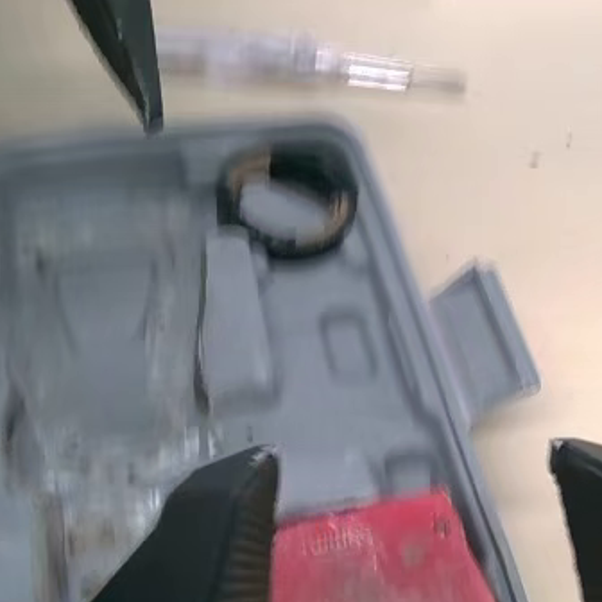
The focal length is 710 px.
**Question:** how wide would u say the black tape roll seen at x=314, y=169 is
[A] 3.0in
[B] 5.0in
[C] 8.5in
[D] 1.8in
**Answer:** D

